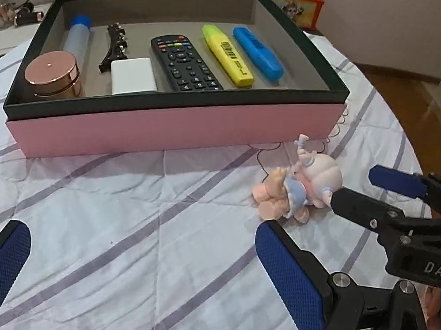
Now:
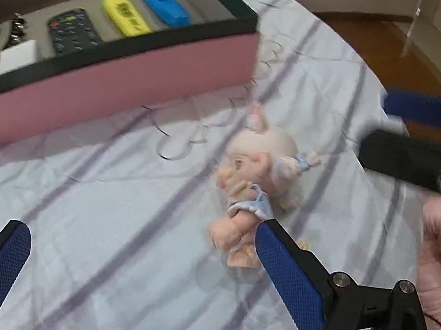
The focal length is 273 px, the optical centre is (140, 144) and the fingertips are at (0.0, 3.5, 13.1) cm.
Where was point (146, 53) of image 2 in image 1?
[263, 105]
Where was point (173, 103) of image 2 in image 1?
[271, 146]
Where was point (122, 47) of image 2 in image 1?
[243, 97]
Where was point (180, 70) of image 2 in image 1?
[287, 123]
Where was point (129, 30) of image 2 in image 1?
[235, 72]
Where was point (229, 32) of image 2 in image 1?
[325, 100]
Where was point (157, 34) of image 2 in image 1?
[273, 92]
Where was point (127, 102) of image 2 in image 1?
[236, 139]
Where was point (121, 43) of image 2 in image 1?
[243, 92]
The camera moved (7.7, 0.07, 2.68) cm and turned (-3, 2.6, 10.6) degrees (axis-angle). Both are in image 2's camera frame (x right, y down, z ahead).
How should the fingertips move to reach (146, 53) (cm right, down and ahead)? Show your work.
Match in image 1: (263, 105)
Lens distortion: too large to triangulate
Depth by eye ≈ 15.9 cm
Right of the camera ≈ 0.4 cm
Down from the camera ≈ -5.5 cm
Offset = (right, down, depth) - fingertips = (0.4, -5.5, 15.9) - (0.0, 3.5, 13.1) = (0.4, -9.0, 2.8) cm
Would closing now pinch that exact spot? no
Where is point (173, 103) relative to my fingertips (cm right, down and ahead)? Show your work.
Match in image 1: (271, 146)
Lens distortion: too large to triangulate
Depth by eye ≈ 19.4 cm
Right of the camera = (x - centre x) · depth / focal length = (173 - 140) · 19.4 / 273 = 2.3 cm
Down from the camera = (y - centre y) · depth / focal length = (103 - 144) · 19.4 / 273 = -2.9 cm
Offset = (right, down, depth) - fingertips = (2.3, -2.9, 19.4) - (0.0, 3.5, 13.1) = (2.3, -6.4, 6.3) cm
Would closing now pinch that exact spot? no
